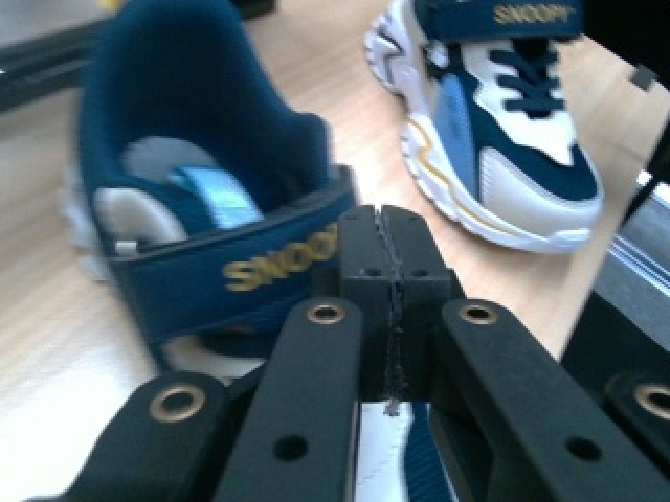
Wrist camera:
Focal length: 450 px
<question>In terms of distance to the camera, which is greater: the spot at (472, 402) or the spot at (149, 277)?
a: the spot at (149, 277) b: the spot at (472, 402)</question>
<answer>a</answer>
<question>Give me the direct distance from the spot at (382, 279) to the spot at (472, 402).
a: 62 mm b: 135 mm c: 292 mm d: 29 mm</question>
<answer>d</answer>
<question>Would you say the spot at (298, 321) lies more than 40 mm from where the camera is?
a: No b: Yes</question>
<answer>b</answer>
